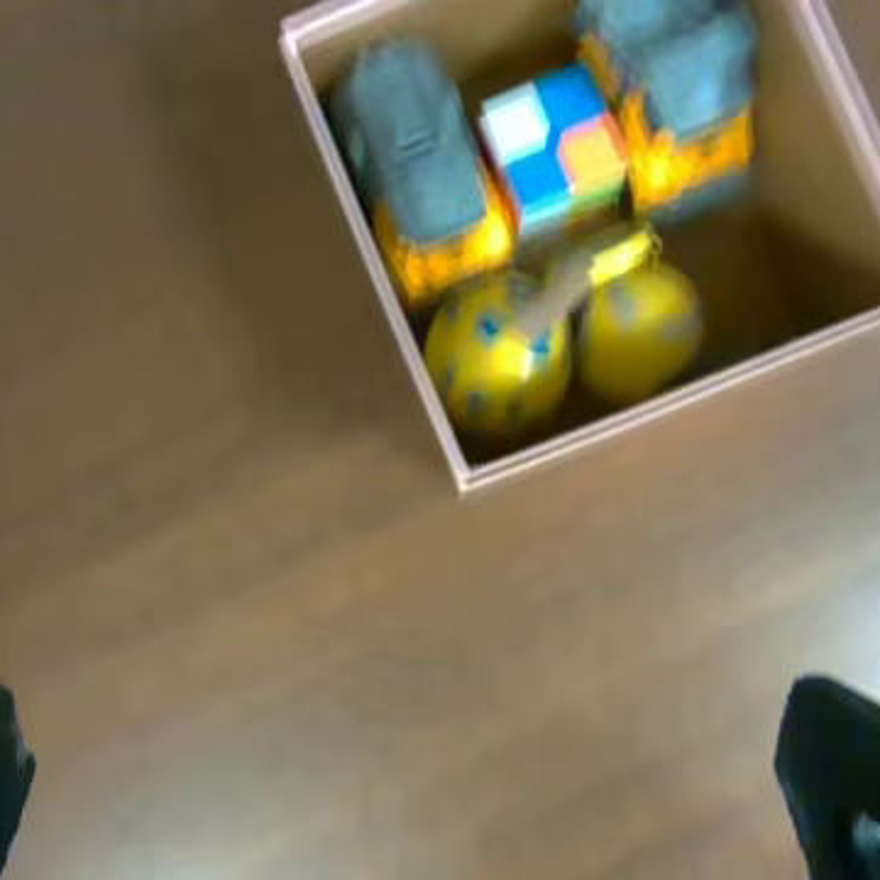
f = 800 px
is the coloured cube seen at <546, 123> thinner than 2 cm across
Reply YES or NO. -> NO.
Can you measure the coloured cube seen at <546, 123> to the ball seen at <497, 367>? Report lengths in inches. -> About 4.3 in apart.
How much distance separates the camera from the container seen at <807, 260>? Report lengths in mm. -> It's 354 mm away.
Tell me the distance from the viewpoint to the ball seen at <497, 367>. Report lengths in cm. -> Roughly 32.9 cm.
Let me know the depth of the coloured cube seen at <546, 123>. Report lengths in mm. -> The depth is 342 mm.
